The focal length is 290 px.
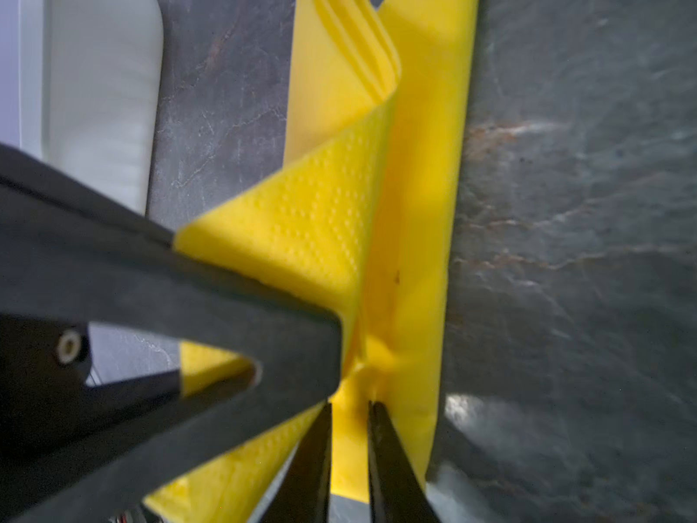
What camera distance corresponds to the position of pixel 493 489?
0.087 m

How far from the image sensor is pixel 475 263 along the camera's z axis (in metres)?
0.086

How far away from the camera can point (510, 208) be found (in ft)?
0.261

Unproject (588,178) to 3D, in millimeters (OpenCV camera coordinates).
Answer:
(57, -18, 69)

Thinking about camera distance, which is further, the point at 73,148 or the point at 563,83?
the point at 73,148

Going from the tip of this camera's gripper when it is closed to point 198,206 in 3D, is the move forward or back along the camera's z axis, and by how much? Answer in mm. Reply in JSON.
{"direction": "forward", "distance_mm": 97}

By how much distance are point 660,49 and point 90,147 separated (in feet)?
0.937

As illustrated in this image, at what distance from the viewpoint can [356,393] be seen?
10.0 centimetres

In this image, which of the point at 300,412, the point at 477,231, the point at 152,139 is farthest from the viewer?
the point at 152,139

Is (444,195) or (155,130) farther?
(155,130)

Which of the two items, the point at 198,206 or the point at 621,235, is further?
the point at 198,206

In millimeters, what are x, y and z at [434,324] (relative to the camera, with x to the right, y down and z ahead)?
(27, 18, 91)

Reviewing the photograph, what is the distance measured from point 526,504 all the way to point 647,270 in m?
0.065

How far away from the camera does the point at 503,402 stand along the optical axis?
0.084 meters

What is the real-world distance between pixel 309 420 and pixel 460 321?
51mm

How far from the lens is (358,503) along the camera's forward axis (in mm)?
120

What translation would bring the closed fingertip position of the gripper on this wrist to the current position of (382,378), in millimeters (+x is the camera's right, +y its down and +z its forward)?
(12, -12, 0)

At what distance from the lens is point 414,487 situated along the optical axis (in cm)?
6.3

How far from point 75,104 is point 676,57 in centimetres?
28.2

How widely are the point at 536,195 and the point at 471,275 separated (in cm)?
2.6

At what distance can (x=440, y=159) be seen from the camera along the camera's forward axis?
0.281 feet

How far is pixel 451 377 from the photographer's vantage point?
0.093 metres

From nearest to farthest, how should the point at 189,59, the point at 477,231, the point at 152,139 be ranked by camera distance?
the point at 477,231 → the point at 189,59 → the point at 152,139

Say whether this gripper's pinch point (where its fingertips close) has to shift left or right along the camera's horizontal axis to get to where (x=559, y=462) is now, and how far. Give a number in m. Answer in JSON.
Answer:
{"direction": "right", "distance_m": 0.055}

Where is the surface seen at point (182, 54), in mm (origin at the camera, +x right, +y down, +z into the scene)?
(-115, -134, 200)

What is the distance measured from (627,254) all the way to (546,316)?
0.069ft

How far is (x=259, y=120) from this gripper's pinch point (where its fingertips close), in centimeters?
13.4
